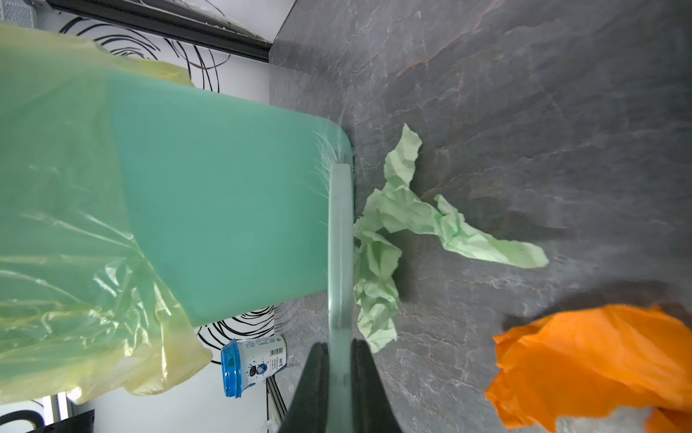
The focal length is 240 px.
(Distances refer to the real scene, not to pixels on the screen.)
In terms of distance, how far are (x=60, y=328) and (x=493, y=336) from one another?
9.82 inches

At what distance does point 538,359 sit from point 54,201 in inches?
10.16

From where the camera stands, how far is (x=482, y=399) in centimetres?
14.7

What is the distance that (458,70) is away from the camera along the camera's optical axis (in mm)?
151

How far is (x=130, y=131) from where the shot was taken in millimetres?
151

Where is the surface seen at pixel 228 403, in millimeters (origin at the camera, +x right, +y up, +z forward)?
(-282, -455, 624)

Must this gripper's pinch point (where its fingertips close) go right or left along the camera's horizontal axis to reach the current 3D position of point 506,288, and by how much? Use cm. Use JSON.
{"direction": "right", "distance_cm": 9.4}

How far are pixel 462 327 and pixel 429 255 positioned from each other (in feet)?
0.155

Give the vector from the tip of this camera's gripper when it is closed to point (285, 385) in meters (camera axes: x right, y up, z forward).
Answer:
(-0.110, -0.286, 0.417)

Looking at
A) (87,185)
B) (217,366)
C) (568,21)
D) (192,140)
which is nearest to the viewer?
(568,21)

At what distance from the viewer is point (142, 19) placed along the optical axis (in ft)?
1.474

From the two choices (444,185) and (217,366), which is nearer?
(444,185)

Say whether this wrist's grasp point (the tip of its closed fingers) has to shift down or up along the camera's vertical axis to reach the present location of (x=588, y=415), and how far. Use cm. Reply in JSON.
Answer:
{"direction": "down", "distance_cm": 2.5}

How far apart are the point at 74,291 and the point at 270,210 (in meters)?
0.123

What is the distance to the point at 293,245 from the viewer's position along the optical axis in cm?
21.7

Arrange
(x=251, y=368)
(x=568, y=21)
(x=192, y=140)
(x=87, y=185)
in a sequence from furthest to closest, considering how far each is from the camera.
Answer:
(x=251, y=368), (x=192, y=140), (x=87, y=185), (x=568, y=21)

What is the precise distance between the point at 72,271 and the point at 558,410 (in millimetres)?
250

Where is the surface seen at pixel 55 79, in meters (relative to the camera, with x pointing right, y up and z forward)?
(-0.157, 0.071, 0.134)

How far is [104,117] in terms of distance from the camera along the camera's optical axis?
14.4 cm

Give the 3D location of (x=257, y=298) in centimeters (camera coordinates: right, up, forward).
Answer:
(-7.0, -6.8, 21.2)

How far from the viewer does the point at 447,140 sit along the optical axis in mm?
160

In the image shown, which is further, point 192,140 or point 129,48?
point 129,48

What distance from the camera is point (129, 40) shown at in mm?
458

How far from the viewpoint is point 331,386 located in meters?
0.076

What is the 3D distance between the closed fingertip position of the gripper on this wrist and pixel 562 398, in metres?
0.099

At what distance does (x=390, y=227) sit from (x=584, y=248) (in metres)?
0.113

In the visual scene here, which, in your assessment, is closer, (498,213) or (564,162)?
(564,162)
